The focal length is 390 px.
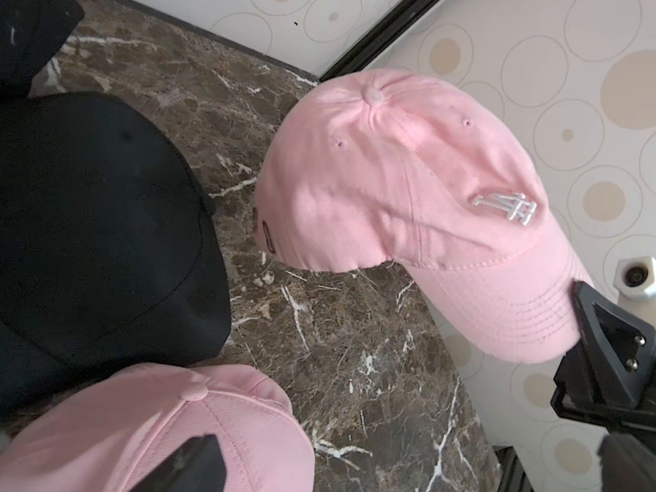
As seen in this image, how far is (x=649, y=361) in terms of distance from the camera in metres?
0.242

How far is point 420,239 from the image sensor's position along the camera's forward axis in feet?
0.778

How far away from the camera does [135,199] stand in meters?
0.269

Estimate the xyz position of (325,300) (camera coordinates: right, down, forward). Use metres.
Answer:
(0.001, 0.061, 0.479)

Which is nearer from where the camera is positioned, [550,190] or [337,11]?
[550,190]

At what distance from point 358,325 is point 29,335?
318 millimetres

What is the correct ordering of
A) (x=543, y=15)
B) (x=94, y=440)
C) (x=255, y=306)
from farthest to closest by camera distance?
(x=543, y=15), (x=255, y=306), (x=94, y=440)

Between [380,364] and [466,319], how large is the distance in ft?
0.859

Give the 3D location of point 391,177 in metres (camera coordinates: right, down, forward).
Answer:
(0.040, -0.039, 0.234)

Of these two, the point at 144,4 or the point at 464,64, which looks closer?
the point at 144,4

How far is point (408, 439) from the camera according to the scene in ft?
1.560

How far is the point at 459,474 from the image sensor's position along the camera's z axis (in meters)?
0.518

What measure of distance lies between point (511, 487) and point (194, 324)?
0.578m

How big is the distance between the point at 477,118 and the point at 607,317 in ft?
0.538

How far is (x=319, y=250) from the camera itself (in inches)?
10.04

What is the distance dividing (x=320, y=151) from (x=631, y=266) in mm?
291

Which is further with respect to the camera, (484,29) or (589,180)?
(484,29)

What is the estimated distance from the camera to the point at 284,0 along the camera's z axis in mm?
589

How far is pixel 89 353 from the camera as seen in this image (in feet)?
0.910

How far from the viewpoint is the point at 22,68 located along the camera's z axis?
0.317 m

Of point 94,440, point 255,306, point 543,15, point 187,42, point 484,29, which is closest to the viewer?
point 94,440

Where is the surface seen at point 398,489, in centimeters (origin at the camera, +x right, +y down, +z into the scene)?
(8.1, 25.2, 43.3)

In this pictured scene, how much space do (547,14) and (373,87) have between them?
0.489 meters
